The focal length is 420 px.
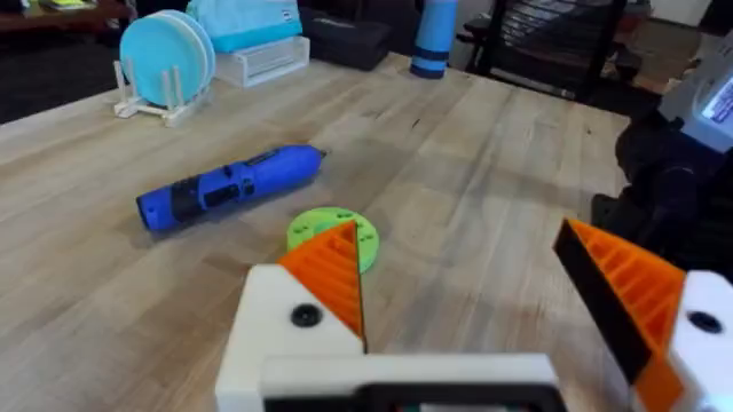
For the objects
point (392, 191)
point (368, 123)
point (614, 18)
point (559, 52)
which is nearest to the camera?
point (392, 191)

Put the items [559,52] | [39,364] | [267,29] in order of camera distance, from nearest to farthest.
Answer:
[39,364]
[267,29]
[559,52]

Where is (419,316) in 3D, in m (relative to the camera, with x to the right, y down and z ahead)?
(0.049, 0.093, 0.363)

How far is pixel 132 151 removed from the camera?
50.8 centimetres

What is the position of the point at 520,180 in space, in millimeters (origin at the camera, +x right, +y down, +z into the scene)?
(218, -41, 579)

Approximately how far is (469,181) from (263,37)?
44.1cm

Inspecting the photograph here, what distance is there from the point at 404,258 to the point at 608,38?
1.485 metres

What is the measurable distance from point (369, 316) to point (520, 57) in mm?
1658

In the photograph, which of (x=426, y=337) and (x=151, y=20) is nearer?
(x=426, y=337)

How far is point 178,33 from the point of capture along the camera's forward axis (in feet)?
1.810

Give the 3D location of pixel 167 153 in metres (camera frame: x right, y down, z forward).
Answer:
(-0.241, -0.069, 0.514)

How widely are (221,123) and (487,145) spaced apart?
0.401 m

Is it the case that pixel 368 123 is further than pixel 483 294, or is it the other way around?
pixel 368 123

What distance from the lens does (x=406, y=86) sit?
2.679 feet

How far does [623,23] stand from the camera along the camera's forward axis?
168.1cm

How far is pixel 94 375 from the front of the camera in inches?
11.14

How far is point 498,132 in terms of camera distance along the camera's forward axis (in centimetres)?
70.2

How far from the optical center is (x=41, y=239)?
375mm

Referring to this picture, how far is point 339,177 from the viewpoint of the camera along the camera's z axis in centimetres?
52.2

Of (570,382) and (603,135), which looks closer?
(570,382)

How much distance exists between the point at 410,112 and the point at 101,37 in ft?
10.542

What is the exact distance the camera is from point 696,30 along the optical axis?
155.5 cm

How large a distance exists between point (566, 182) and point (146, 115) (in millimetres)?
601
